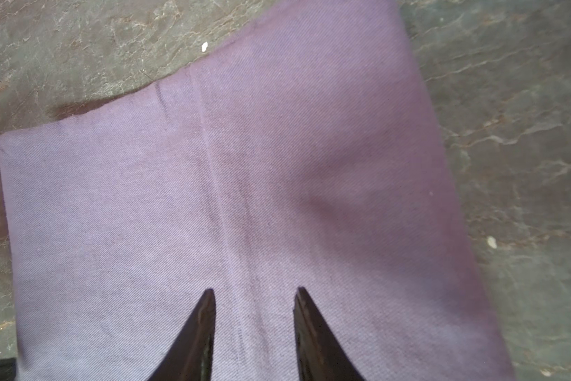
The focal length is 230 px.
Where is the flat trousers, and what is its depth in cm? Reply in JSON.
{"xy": [247, 184], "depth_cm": 14.8}
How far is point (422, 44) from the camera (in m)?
0.147
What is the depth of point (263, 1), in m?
0.182
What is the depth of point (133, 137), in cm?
18.3
